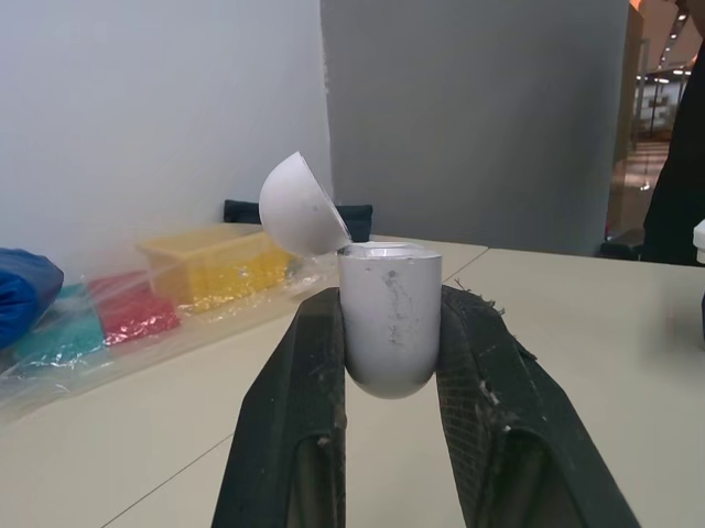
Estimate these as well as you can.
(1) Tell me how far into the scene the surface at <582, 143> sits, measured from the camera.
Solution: About 890 mm.
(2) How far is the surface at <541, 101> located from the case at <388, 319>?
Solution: About 904 mm.
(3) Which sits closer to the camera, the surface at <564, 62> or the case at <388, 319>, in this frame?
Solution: The case at <388, 319>.
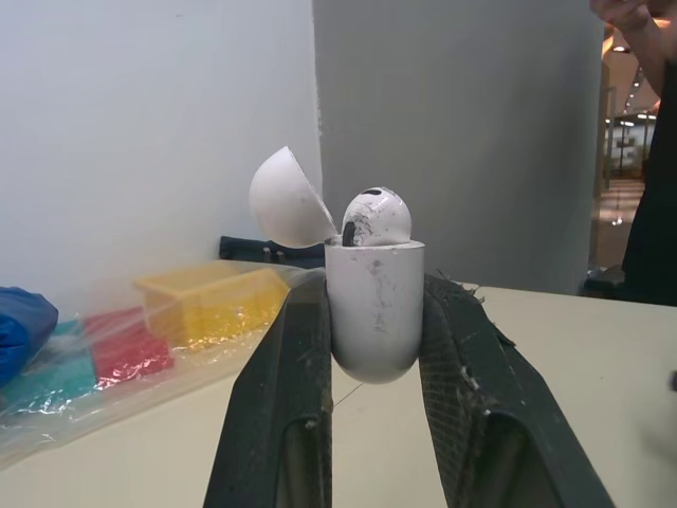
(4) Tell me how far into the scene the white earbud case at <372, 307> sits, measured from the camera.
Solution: About 78 mm.
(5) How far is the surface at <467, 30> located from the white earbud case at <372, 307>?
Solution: About 879 mm.
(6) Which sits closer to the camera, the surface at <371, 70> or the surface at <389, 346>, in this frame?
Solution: The surface at <389, 346>.
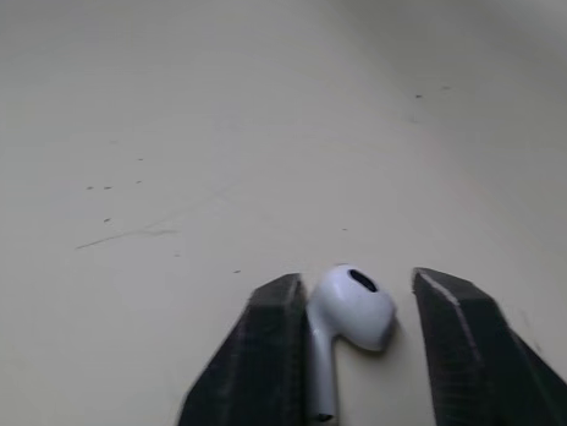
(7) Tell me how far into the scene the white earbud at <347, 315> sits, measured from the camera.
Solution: About 91 mm.
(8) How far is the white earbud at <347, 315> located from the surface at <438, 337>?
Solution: About 18 mm.
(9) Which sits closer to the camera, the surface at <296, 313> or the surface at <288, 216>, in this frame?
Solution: The surface at <296, 313>.
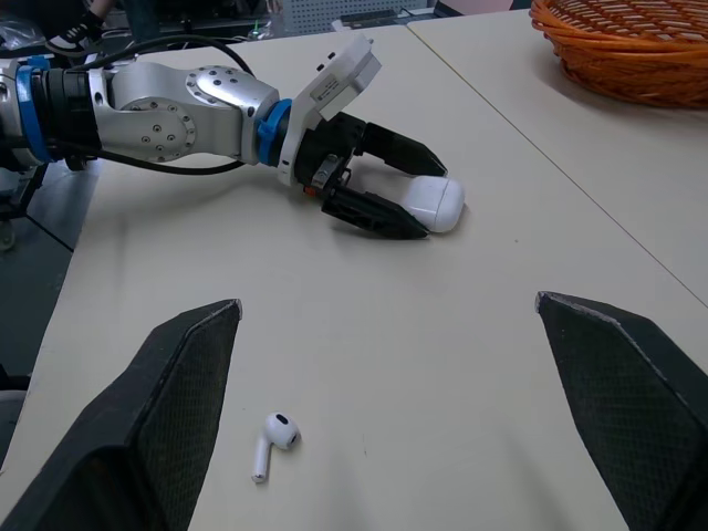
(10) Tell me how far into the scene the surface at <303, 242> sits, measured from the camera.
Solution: About 303 mm.
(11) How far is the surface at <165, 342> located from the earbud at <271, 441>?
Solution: About 149 mm.
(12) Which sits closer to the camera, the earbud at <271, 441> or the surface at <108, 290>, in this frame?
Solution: The earbud at <271, 441>.
